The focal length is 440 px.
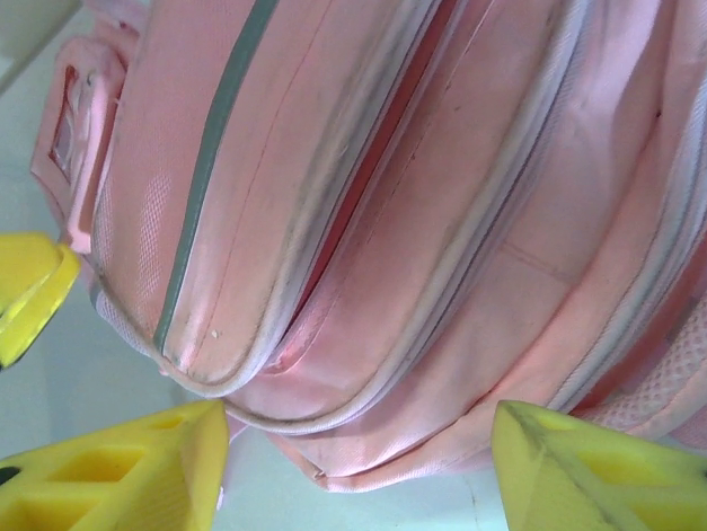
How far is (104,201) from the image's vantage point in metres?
0.211

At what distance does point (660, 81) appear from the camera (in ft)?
0.428

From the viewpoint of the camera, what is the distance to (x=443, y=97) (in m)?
0.128

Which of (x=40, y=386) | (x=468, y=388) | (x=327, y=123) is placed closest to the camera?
(x=327, y=123)

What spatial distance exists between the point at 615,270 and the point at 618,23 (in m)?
0.072

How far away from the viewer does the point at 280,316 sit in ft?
0.453

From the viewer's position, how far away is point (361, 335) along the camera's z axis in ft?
0.482

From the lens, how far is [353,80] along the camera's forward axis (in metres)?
0.119

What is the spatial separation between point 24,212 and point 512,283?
0.577 m

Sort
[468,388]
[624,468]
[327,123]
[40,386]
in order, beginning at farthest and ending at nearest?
[40,386]
[468,388]
[327,123]
[624,468]

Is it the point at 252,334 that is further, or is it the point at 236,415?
the point at 236,415

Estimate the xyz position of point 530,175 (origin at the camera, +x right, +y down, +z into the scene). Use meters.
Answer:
(0.053, -0.027, 0.132)

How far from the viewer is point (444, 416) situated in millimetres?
158

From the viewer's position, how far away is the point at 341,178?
5.00 inches

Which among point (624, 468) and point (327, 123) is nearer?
point (624, 468)

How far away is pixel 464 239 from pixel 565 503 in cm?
7.9

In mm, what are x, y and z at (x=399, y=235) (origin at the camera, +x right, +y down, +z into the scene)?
(14, -9, 138)

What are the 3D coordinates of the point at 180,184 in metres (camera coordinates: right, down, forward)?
(-0.069, -0.033, 0.177)

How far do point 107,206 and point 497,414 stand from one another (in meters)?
0.196

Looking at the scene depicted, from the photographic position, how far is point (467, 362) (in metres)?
0.151

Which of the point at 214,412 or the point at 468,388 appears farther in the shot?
the point at 468,388

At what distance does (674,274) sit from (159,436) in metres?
0.144

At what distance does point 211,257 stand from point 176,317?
0.097 feet
